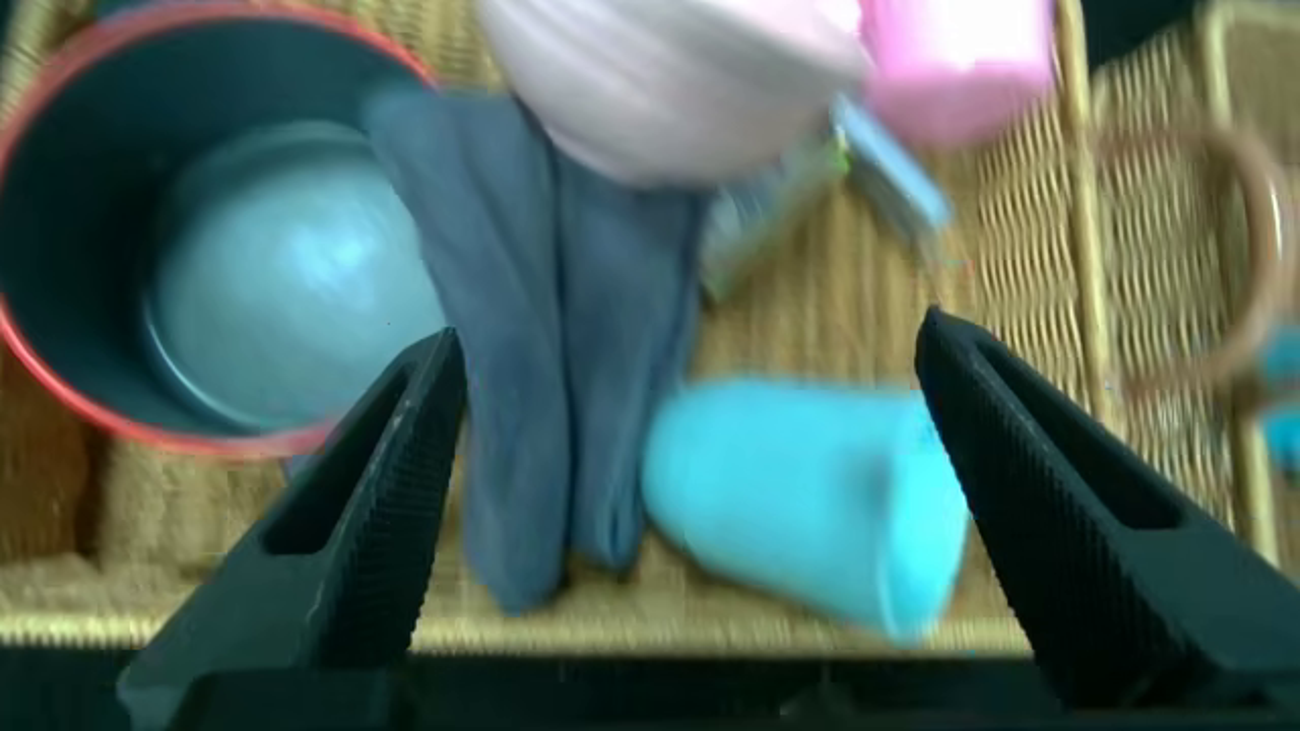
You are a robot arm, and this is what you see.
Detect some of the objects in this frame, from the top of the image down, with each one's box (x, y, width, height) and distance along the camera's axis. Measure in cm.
- woven wicker basket: [0, 0, 1276, 656]; 30.0 cm
- pink cup: [859, 0, 195, 146]; 27.2 cm
- woven wicker basket: [1093, 0, 207, 581]; 30.2 cm
- dark bowl with red rim: [0, 2, 429, 455]; 24.9 cm
- dark blue cloth: [366, 89, 343, 522]; 23.8 cm
- blue plastic object: [831, 95, 122, 147]; 30.4 cm
- brown ring handle: [1099, 128, 201, 272]; 23.4 cm
- light blue cup: [642, 380, 327, 264]; 19.0 cm

